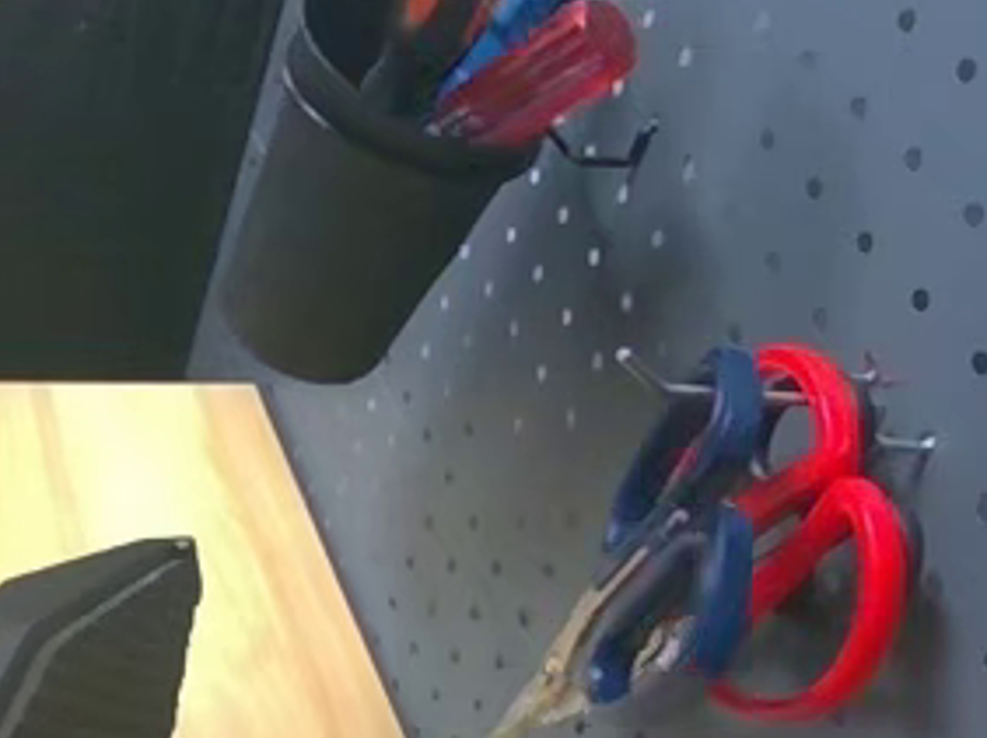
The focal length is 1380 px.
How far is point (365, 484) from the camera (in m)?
0.636
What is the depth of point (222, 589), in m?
0.587
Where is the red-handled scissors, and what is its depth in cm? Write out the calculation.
Location: (820, 491)
Edges: (754, 529), (907, 546)
Apparent span = sqrt((907 - 754)^2 + (546 - 529)^2) = 154 px
True span ≈ 3.8 cm
Depth = focal length * true span / apparent span = 1380 * 3.8 / 154 = 34.1 cm
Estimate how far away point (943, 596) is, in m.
0.321
